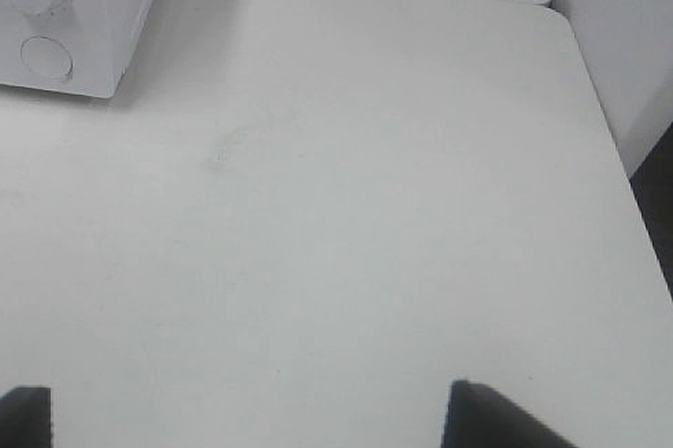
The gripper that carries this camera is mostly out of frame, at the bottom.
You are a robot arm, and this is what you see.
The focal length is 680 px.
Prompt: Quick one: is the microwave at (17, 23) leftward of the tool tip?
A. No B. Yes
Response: B.

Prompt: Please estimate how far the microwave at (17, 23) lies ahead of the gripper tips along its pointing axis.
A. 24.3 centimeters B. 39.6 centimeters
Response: B.

